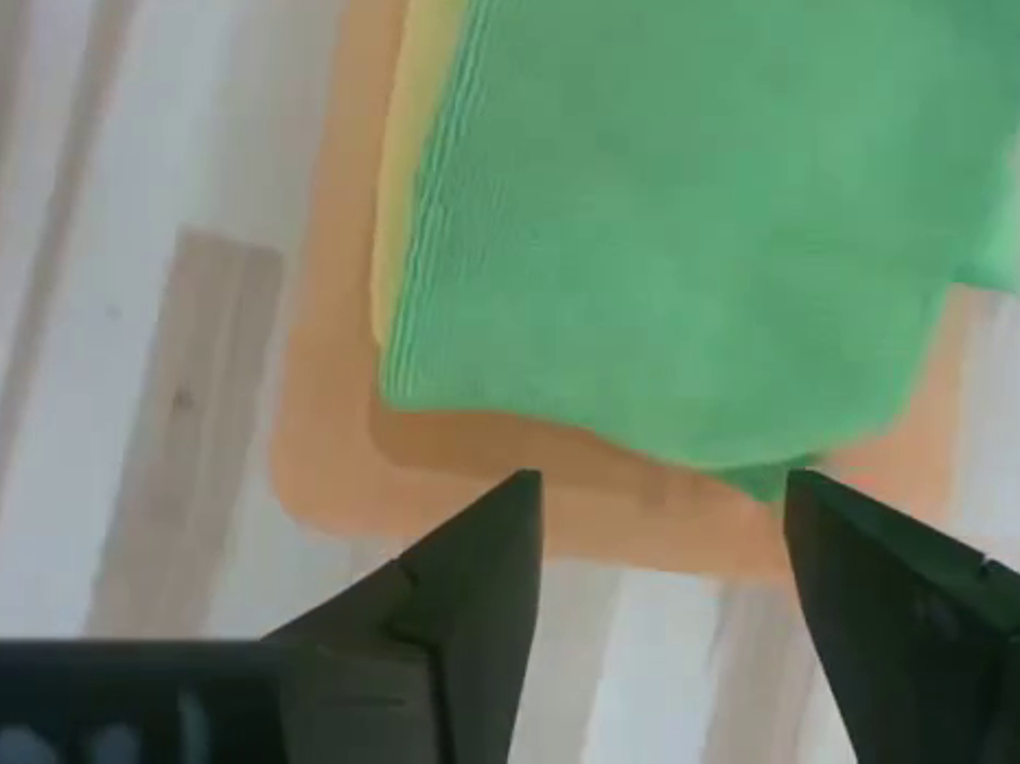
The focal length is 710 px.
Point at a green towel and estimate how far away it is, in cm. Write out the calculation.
Position in the image: (714, 182)
Opposite edges: (434, 130), (986, 240)
Apparent span = √((986 − 434)² + (240 − 130)²) = 563 px
Real span ≈ 14.4 cm
Depth = focal length × real span ÷ apparent span = 710 × 14.4 ÷ 563 = 18.2 cm
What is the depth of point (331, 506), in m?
0.246
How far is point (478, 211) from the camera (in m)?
0.178
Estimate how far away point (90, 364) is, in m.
0.239
